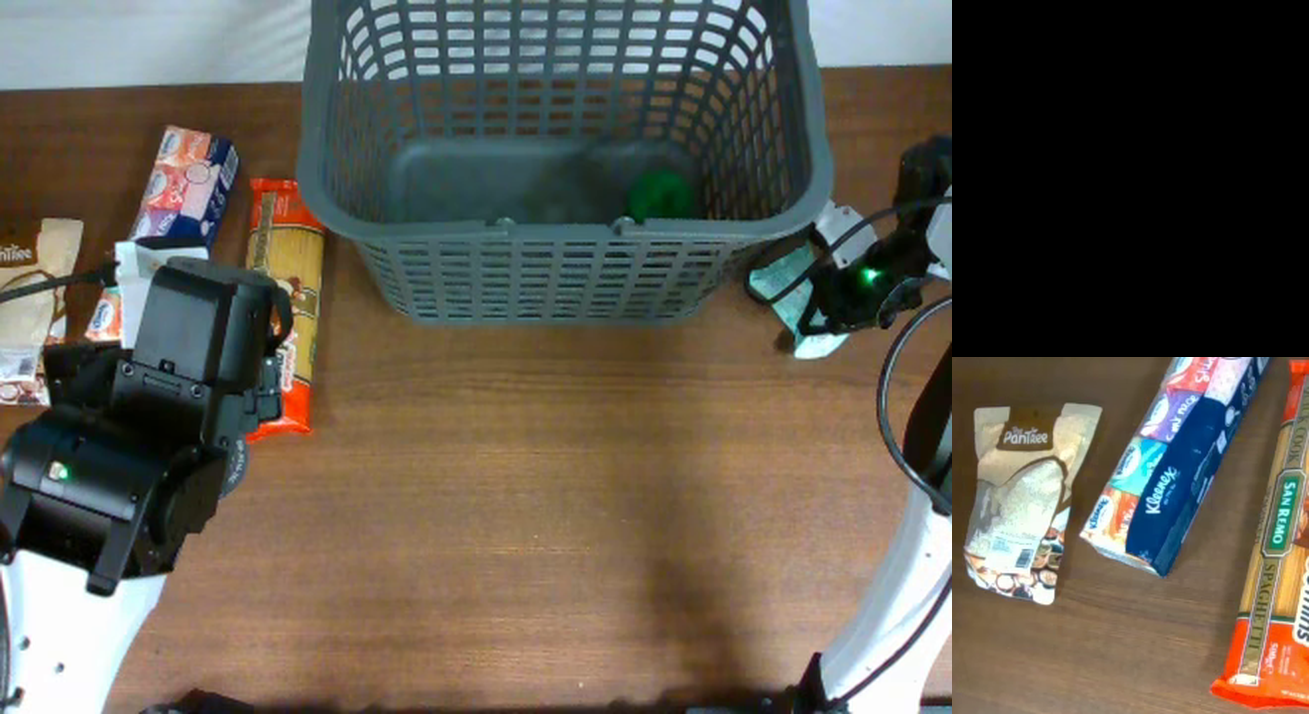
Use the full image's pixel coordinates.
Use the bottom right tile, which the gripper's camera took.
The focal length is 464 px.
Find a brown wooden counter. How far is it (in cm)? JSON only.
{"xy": [1117, 686], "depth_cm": 41.3}
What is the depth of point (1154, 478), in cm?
39.3
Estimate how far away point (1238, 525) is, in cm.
41.9
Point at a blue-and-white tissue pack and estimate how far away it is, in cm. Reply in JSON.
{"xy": [1180, 448], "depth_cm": 39.6}
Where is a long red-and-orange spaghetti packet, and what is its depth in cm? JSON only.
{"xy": [1303, 542], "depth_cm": 35.9}
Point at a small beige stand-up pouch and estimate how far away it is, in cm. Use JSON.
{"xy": [1019, 499], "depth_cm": 47.6}
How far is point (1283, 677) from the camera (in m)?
0.334
